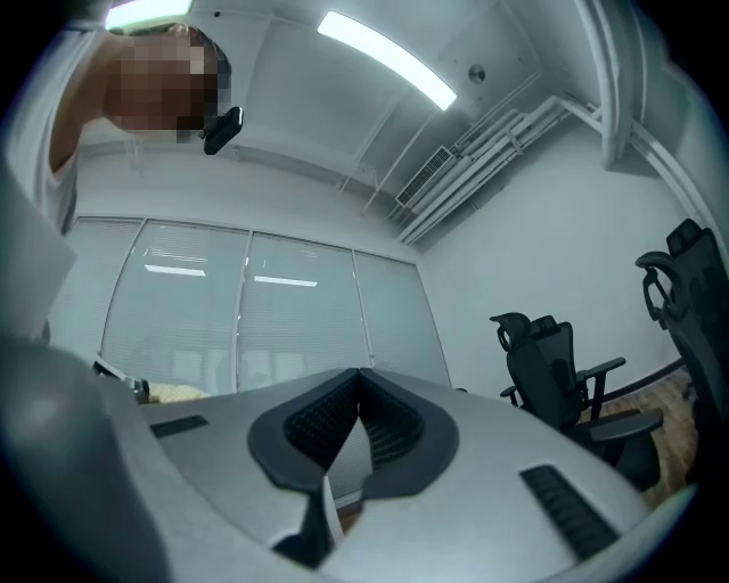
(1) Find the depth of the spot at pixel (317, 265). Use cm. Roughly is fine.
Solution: around 168 cm
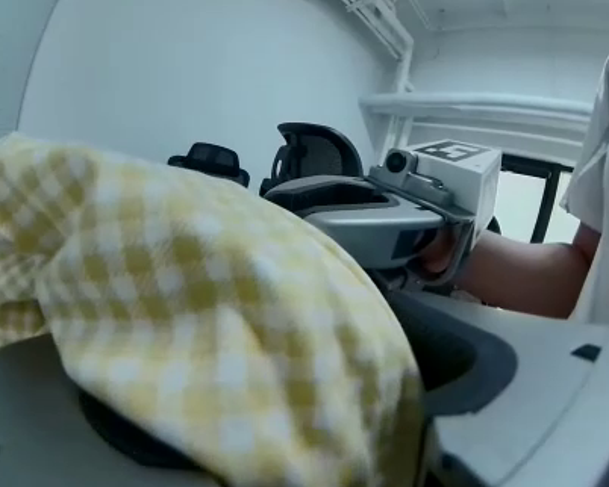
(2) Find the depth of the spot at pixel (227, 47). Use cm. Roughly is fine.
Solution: around 125 cm
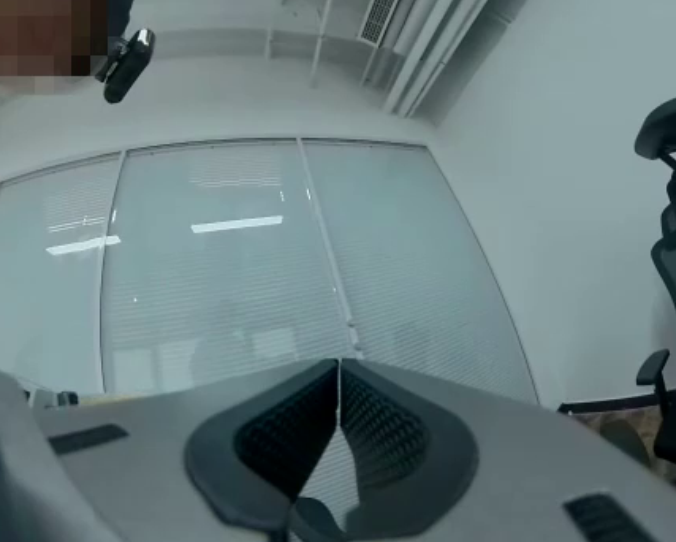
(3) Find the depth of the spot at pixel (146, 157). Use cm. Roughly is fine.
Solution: around 112 cm
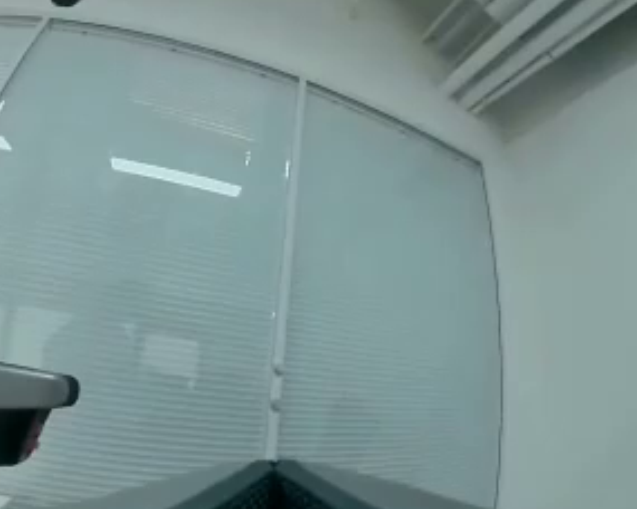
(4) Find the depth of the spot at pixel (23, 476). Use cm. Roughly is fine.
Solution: around 56 cm
